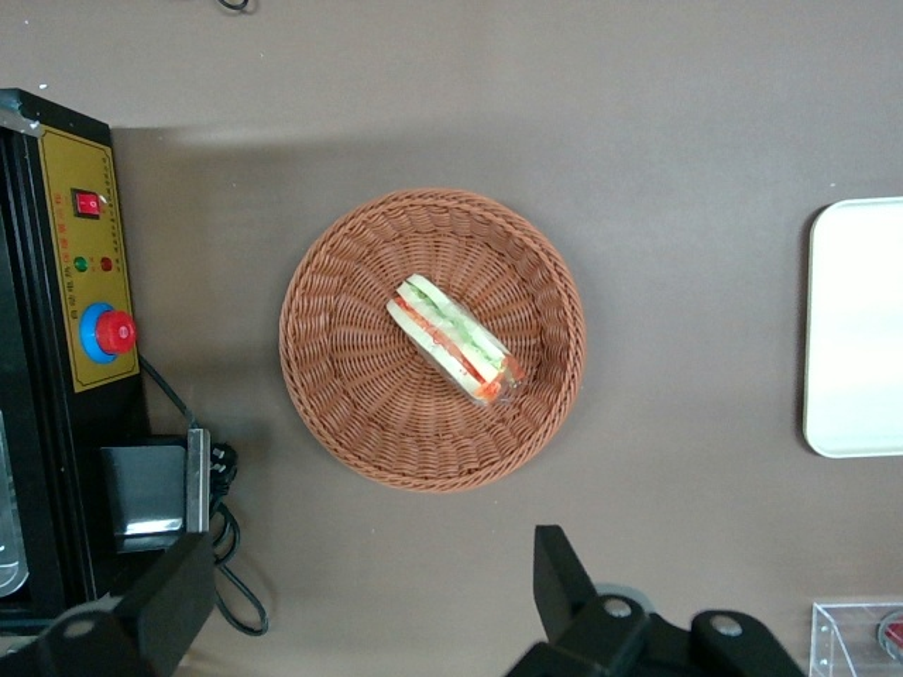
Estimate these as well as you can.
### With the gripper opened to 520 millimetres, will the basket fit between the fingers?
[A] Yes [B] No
[A]

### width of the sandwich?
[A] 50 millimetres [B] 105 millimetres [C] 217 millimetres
[A]

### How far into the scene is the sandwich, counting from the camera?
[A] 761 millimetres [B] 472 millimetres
[B]

